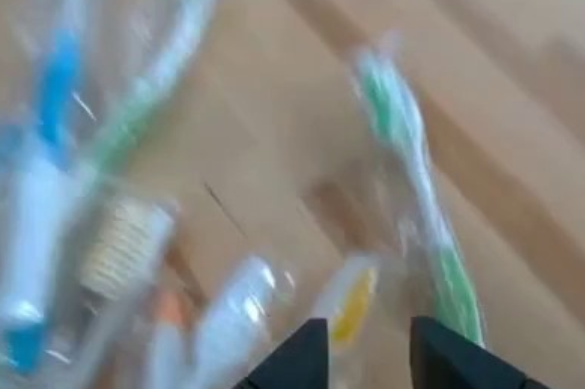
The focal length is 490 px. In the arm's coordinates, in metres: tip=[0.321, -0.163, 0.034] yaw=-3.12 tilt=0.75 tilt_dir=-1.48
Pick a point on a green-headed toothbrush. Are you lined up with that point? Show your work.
Green-headed toothbrush: at (427, 206)
Going straight down, the gripper lands at: (374, 360)
Gap right in the image ≈ 0.019 m
Gap up in the image ≈ 0.050 m
Image right, in the arm's axes = (cos(yaw), sin(yaw)) = (cos(-3.12), sin(-3.12)) = (-1.000, -0.022)
Image up, in the arm's axes = (-sin(yaw), cos(yaw)) = (0.022, -1.000)
Move = gap right × image right + gap up × image up = 0.019 × (-1.000, -0.022) + 0.050 × (0.022, -1.000) = (-0.018, -0.050) m
Target = tip + move = (0.321, -0.163) + (-0.018, -0.050) = (0.303, -0.213) m
Length of the move = √((-0.018)² + (-0.050)²) = 0.053 m
Lined up (within 0.02 m)? 0.053 ≥ 0.02, so no
